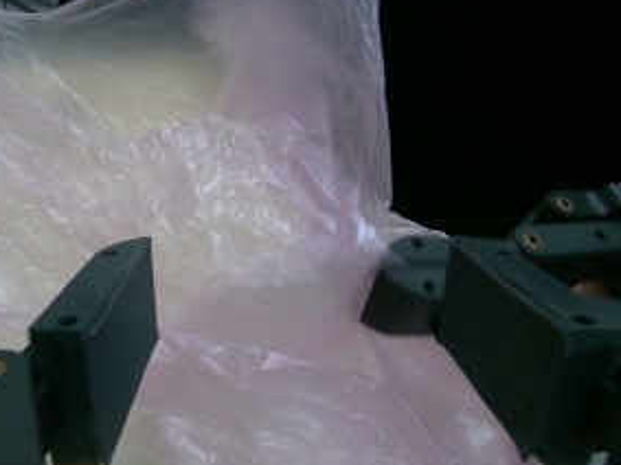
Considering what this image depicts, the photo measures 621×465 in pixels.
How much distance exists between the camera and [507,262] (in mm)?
93

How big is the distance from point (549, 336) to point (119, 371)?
6.8 cm

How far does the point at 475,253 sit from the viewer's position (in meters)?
0.095

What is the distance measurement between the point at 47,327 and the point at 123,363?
0.061ft

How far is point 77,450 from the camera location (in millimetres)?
70

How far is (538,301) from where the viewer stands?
78 millimetres

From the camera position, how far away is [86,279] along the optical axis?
79 mm

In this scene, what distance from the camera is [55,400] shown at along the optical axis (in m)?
0.065

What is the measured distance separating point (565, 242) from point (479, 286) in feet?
0.244

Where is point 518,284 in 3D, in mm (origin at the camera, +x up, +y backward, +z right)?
(-9, -84, 35)

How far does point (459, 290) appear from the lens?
0.096 meters

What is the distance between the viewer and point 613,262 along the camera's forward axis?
0.153 meters

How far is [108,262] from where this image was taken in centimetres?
8.6

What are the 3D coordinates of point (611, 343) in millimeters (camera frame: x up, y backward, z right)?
(-15, -70, 42)

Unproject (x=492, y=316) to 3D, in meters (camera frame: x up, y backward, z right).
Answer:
(-0.015, -0.087, 0.032)
